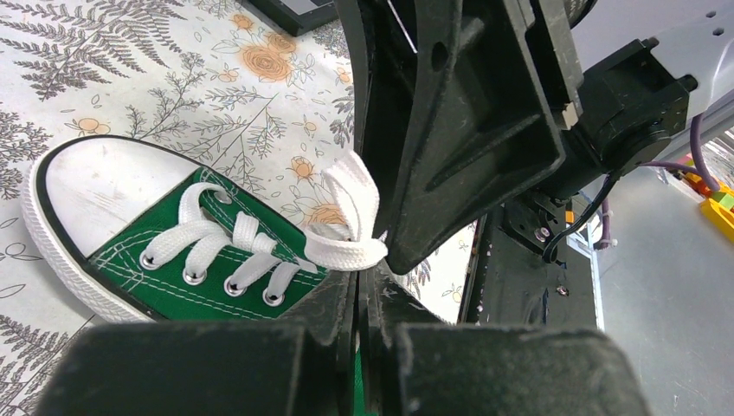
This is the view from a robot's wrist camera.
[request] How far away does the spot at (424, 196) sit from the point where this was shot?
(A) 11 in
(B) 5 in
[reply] B
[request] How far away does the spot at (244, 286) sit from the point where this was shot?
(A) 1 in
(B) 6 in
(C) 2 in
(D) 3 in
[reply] B
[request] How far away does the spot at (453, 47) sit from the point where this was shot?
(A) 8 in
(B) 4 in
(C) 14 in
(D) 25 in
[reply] B
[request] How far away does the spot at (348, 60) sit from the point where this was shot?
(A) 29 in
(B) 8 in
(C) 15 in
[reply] C
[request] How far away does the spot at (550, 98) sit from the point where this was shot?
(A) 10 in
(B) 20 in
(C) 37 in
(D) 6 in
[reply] D
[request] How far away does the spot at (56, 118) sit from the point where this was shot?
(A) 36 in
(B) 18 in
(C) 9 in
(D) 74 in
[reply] C
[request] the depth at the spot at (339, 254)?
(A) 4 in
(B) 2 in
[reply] A
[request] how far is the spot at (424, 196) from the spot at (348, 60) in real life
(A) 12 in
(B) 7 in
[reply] A
